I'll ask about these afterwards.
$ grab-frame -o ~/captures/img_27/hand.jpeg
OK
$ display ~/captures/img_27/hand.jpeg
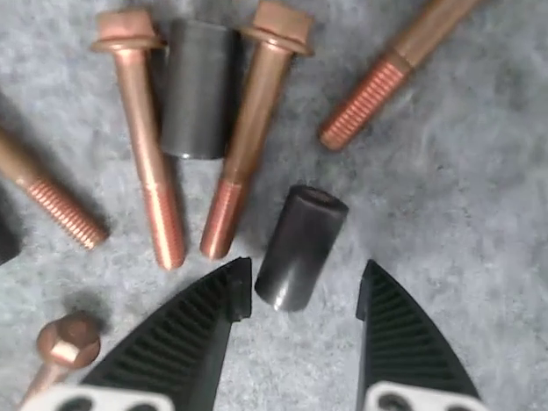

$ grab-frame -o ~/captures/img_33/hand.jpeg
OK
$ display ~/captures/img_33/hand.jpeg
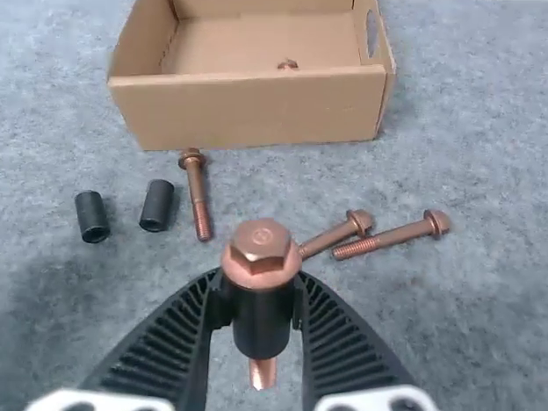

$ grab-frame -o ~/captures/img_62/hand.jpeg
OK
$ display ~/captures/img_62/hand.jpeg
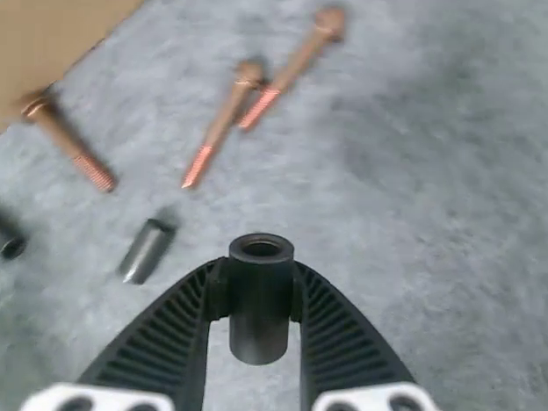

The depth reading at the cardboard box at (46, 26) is 8.2 in.
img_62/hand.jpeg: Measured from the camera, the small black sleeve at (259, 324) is 4.6 in away.
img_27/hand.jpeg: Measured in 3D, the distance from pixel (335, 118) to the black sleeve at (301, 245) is 1.4 in.
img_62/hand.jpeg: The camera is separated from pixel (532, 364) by 7.6 in.
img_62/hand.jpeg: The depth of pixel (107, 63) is 9.5 in.
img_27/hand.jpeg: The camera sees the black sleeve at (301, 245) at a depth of 4.3 in.
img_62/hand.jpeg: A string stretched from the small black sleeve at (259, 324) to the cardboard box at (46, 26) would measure 7.6 in.
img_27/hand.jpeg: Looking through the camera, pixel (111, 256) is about 5.4 in away.
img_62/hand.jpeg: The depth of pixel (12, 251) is 9.8 in.
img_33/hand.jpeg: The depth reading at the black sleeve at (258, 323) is 4.4 in.
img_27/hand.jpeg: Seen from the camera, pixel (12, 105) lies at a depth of 5.0 in.
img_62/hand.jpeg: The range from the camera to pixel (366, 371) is 3.2 in.
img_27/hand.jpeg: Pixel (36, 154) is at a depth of 5.1 in.
